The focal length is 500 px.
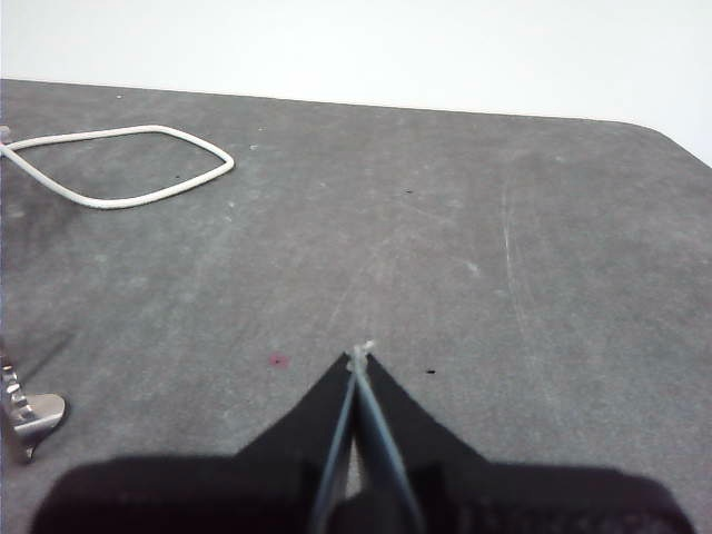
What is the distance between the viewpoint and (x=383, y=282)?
0.362m

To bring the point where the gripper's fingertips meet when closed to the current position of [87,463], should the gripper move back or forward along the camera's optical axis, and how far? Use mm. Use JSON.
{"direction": "forward", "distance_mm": 94}

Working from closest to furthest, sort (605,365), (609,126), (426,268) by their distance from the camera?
(605,365) < (426,268) < (609,126)

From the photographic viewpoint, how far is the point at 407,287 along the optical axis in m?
0.357

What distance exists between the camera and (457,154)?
58.7cm

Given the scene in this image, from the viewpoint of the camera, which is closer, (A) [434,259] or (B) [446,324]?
(B) [446,324]

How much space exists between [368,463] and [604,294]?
1.032ft

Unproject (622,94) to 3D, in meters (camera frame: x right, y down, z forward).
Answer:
(0.365, -0.244, 0.716)

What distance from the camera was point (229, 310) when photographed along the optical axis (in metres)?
0.322

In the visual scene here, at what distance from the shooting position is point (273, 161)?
0.529 metres

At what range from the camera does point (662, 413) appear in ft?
0.906

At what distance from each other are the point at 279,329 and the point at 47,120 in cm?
46.4

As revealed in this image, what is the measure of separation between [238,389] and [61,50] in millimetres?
661

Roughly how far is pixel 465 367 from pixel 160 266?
0.728 ft

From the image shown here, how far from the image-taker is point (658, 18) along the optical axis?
0.659 metres

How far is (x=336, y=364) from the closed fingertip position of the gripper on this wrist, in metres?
0.018

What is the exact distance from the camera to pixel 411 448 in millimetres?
83

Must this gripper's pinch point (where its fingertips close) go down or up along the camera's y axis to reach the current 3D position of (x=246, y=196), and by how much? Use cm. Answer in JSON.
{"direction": "up", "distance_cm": 8.9}

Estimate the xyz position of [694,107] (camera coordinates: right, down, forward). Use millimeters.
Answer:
(474, -228, 723)

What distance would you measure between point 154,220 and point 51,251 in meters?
0.076

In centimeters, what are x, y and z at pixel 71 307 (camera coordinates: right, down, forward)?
(-18.2, 2.6, 31.4)

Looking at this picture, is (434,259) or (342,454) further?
(434,259)

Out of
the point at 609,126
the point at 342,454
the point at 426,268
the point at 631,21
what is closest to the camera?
the point at 342,454

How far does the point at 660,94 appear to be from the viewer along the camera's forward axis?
0.714 metres

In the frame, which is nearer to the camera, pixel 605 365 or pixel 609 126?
pixel 605 365

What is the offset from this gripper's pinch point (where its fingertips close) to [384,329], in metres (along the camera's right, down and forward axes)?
(0.012, 0.015, 0.184)

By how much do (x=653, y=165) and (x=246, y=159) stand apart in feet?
1.553
